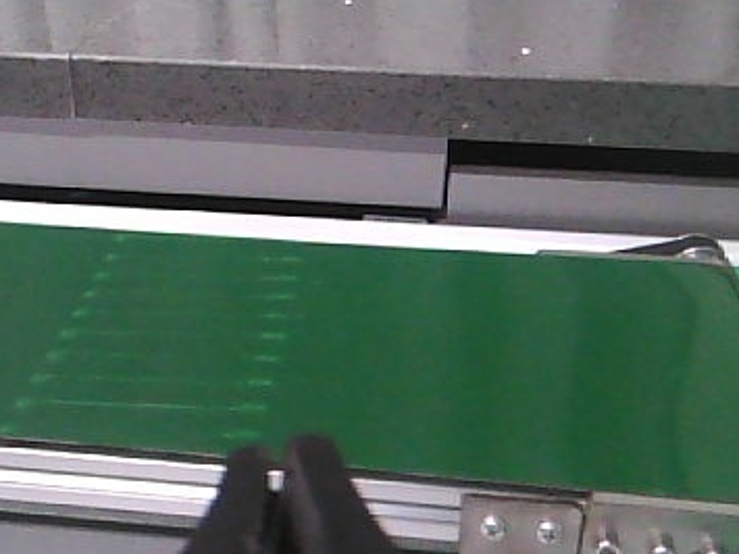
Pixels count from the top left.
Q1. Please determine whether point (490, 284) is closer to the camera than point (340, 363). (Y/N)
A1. N.

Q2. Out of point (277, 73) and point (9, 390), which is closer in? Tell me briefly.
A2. The closer one is point (9, 390).

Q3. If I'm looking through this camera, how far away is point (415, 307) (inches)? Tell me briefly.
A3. 15.5in, roughly.

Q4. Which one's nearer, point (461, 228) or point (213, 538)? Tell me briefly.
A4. That's point (213, 538).

